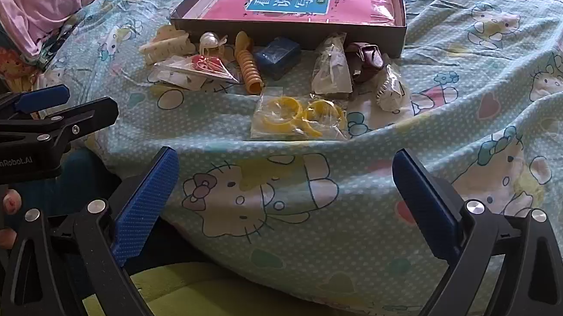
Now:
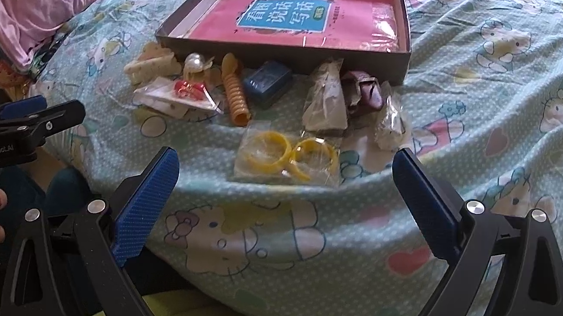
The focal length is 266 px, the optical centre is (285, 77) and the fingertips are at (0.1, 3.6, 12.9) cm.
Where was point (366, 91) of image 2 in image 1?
[368, 55]
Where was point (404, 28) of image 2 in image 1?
[400, 9]
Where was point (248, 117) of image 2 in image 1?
[262, 85]
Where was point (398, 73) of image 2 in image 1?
[396, 45]
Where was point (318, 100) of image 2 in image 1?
[325, 68]
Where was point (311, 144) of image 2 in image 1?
[321, 105]
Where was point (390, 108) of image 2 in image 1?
[390, 74]
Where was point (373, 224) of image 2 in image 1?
[380, 174]
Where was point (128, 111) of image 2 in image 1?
[143, 88]
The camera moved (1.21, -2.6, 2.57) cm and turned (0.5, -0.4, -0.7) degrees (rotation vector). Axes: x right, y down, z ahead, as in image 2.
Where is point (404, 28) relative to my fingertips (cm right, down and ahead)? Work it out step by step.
Match in image 1: (400, 9)
Lens distortion: too large to triangulate
Estimated depth ≈ 27.9 cm
Right of the camera ≈ 13.6 cm
Down from the camera ≈ -5.6 cm
Offset = (right, down, depth) - fingertips = (13.6, -5.6, 27.9) - (0.1, 3.6, 12.9) = (13.5, -9.2, 15.0) cm
Between the fingers? no
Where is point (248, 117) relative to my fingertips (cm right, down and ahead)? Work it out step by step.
Match in image 1: (262, 85)
Lens distortion: small
Without the rotation = (262, 85) rotated by (-0.5, 0.4, 0.7) degrees = (264, 87)
Disparity in y = 87 - 117 = -30 px
Pixels from centre = 87 - 77 = 10 px
Depth = (focal length * move down - pixels from centre * move ahead) / disparity = (266 * (-2.6) - 10 * 2.57) / (-30) = (-691.6 - 25.7) / (-30) = -717.3 / (-30) = 23.9 cm
Right of the camera = (x - centre x) * depth / focal length = (248 - 285) * 23.9 / 266 = -3.3 cm
Down from the camera = (y - centre y) * depth / focal length = (117 - 77) * 23.9 / 266 = 3.6 cm
Offset = (right, down, depth) - fingertips = (-3.3, 3.6, 23.9) - (0.1, 3.6, 12.9) = (-3.4, 0.0, 11.0) cm
Between the fingers? no
